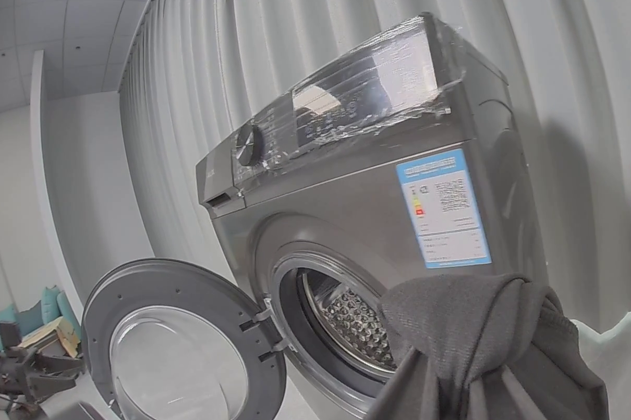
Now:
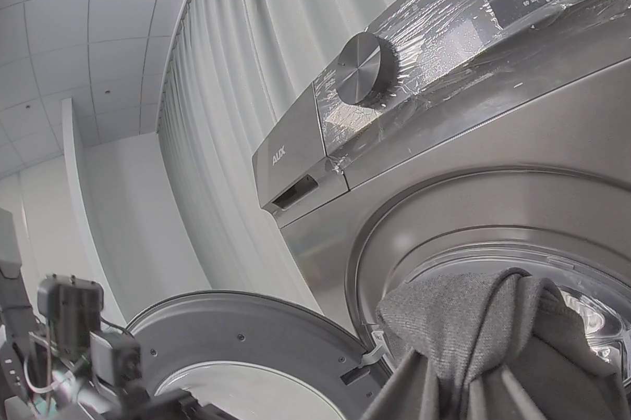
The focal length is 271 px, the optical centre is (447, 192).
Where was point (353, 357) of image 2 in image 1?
[249, 313]
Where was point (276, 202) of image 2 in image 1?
[208, 202]
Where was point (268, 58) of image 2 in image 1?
[228, 51]
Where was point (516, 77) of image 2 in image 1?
[308, 171]
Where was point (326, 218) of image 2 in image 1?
[236, 220]
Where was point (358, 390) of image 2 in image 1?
[250, 336]
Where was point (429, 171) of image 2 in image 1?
[279, 208]
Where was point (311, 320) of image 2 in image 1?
[224, 285]
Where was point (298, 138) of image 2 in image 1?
[221, 167]
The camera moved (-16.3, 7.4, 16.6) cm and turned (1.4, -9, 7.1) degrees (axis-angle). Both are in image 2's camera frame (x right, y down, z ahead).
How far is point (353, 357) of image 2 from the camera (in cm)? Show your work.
In image 1: (249, 313)
Lens distortion: too large to triangulate
Estimated depth ≈ 31.6 cm
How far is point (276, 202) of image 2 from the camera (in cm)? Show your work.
In image 1: (208, 202)
Lens distortion: too large to triangulate
Estimated depth ≈ 35.0 cm
